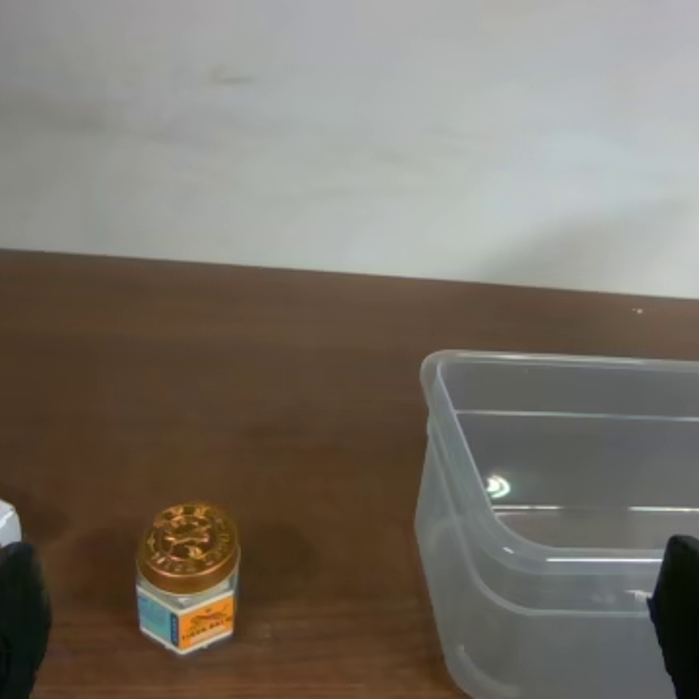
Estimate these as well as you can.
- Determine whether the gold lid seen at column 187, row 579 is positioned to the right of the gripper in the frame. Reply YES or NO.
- NO
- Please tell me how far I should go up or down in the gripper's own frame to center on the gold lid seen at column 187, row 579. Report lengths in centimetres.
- 11.0 centimetres down.
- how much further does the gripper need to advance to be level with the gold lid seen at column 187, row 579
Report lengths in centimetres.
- Approximately 10.5 centimetres.
